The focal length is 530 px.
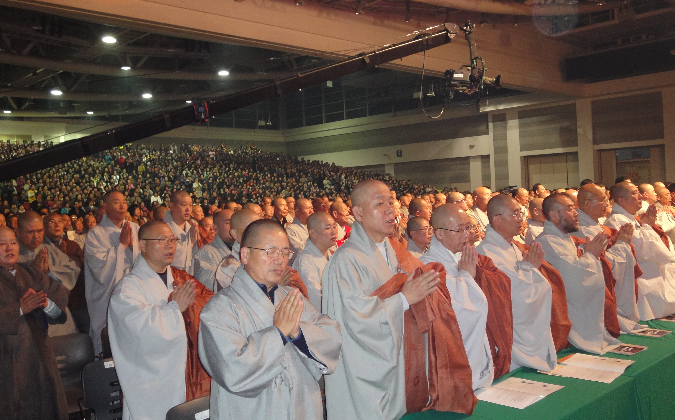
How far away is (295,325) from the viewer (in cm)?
236

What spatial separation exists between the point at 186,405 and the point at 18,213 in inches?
360

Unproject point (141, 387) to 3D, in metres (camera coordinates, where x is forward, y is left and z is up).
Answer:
(3.26, 1.22, -1.10)

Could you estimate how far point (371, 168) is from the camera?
24.0 meters

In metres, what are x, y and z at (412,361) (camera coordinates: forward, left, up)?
(3.09, -0.44, -0.89)

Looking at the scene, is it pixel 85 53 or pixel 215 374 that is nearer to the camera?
pixel 215 374

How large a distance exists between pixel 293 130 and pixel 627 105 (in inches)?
591

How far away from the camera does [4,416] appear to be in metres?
3.51

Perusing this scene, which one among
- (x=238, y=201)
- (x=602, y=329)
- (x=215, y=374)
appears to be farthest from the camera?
(x=238, y=201)

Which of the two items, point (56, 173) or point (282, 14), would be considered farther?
point (56, 173)

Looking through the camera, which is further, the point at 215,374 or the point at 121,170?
the point at 121,170

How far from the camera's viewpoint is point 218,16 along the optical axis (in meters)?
8.30

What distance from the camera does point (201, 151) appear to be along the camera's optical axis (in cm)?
1812

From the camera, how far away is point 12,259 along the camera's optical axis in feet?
12.0

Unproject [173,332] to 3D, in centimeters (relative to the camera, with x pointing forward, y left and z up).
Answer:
(330, 103, -77)

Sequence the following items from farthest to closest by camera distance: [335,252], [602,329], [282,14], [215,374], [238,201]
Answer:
1. [238,201]
2. [282,14]
3. [602,329]
4. [335,252]
5. [215,374]

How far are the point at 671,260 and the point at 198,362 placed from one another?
4.97m

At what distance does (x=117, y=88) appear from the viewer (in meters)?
8.70

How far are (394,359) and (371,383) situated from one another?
191 millimetres

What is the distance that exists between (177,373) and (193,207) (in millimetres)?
4241

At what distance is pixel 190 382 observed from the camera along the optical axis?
3.48 meters

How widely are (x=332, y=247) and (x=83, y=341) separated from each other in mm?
3036

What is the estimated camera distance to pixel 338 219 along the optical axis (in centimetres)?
743
